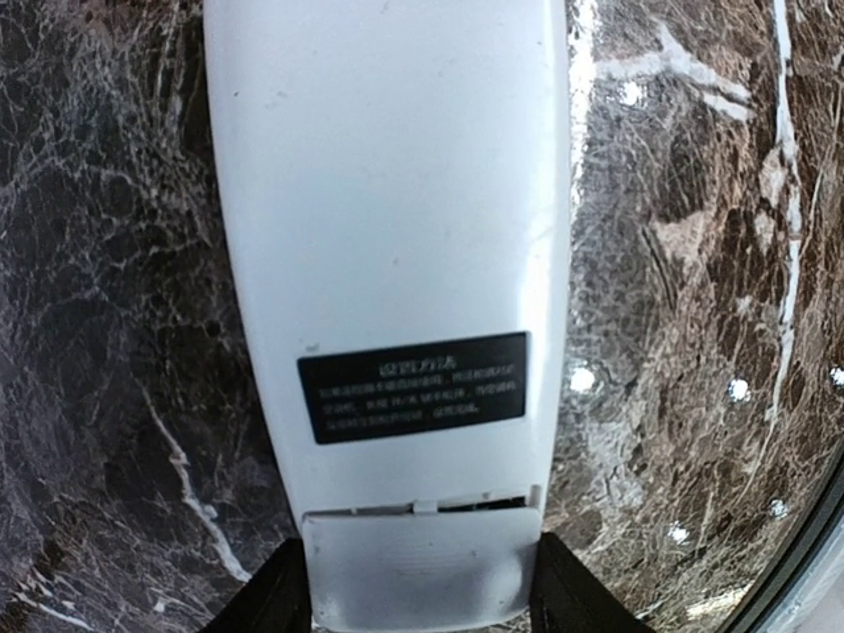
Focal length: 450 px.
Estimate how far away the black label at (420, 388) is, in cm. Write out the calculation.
Physical size: about 3.6 cm
Opposite edges: (306, 402), (525, 376)
Size in pixels = sqrt((525 - 306)^2 + (402 - 376)^2) = 221 px
Depth = focal length * physical size / size in pixels = 450 * 3.6 / 221 = 7.3 cm
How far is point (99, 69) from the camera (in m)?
0.065
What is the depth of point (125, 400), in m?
0.089
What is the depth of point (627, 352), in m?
0.096
